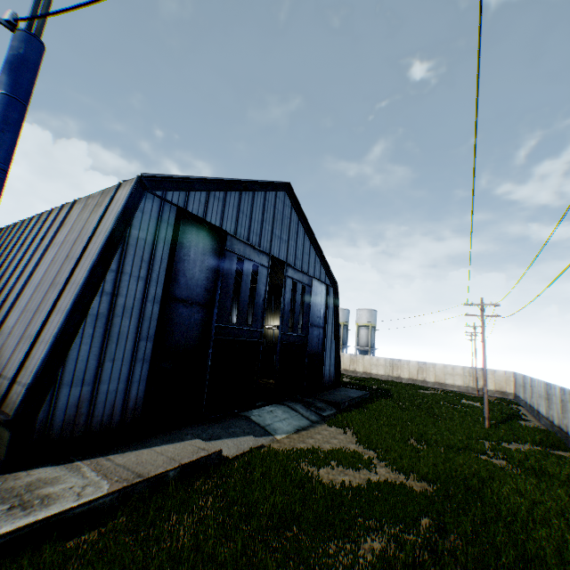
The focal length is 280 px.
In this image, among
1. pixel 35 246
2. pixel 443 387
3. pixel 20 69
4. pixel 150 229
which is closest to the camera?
pixel 20 69

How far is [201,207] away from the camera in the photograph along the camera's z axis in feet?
50.8

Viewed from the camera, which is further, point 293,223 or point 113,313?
point 293,223

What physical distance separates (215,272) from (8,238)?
49.0 ft

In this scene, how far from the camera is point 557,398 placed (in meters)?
20.2

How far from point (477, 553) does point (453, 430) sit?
12457 mm

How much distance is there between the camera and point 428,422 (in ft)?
66.4

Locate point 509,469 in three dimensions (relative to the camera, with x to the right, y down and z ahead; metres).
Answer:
(10.33, 8.49, 13.09)

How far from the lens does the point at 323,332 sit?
28.6m

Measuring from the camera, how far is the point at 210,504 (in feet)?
28.0

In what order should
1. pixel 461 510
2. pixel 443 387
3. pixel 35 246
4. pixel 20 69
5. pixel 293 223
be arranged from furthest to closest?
pixel 443 387, pixel 293 223, pixel 35 246, pixel 461 510, pixel 20 69

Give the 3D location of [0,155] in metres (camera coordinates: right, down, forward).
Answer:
(-2.53, -1.15, 2.53)

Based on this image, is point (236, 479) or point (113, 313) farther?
point (113, 313)

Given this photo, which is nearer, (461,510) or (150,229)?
(461,510)

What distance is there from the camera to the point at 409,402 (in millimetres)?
28109

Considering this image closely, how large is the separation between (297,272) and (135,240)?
45.4ft

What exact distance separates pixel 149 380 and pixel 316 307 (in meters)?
17.5

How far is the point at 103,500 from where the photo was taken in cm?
784

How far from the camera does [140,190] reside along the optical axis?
12531 mm

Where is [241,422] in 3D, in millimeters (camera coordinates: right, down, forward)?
(-2373, 7559, 15656)

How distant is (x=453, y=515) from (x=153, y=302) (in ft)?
45.6

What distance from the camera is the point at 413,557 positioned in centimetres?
705

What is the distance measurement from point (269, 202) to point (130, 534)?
18.7 meters
